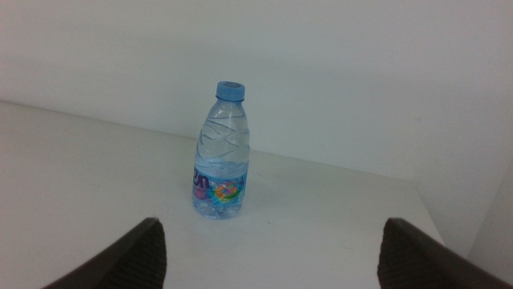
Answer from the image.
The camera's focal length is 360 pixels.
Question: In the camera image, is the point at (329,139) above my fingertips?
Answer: yes

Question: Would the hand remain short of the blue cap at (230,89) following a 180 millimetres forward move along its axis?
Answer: yes

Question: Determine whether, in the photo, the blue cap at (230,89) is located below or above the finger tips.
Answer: above

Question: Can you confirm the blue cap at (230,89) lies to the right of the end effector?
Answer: no

